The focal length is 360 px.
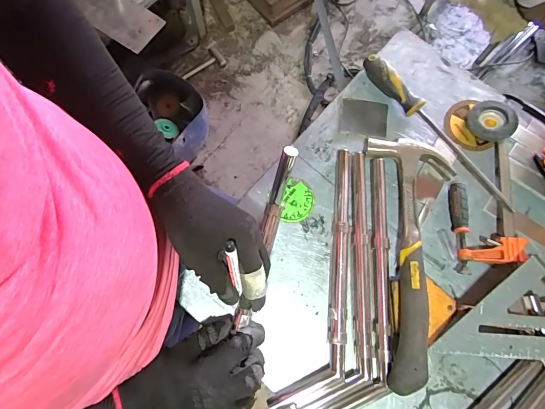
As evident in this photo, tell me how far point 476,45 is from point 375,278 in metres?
1.63

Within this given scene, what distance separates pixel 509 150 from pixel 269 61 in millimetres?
1264

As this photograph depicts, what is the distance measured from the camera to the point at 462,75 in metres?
0.57

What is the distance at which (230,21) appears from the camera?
1.64 meters

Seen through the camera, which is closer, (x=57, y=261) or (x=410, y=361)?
(x=57, y=261)

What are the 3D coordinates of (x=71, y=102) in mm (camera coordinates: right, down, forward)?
(-204, -103, 361)

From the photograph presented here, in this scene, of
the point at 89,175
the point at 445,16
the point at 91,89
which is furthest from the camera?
the point at 445,16

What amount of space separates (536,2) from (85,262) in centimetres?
164.4

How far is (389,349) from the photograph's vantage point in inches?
17.49

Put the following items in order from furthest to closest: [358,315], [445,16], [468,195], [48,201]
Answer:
[445,16], [468,195], [358,315], [48,201]

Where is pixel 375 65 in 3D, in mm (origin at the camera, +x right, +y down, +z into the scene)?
(157, -211, 543)

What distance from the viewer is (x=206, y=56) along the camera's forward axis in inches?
63.19

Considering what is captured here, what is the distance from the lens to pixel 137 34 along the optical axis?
1154mm

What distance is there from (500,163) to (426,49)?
21.5cm

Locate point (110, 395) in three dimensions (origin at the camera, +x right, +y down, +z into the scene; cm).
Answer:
(-17.6, 20.8, 38.7)

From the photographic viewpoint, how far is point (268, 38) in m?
1.64

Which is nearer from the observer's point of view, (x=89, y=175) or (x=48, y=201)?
(x=48, y=201)

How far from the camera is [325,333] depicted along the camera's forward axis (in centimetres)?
47.0

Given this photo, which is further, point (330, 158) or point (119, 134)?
point (330, 158)

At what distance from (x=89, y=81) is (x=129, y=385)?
0.33 meters

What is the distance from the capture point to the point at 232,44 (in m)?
1.62

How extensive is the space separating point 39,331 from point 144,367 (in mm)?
198

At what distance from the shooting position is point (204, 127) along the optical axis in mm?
1370
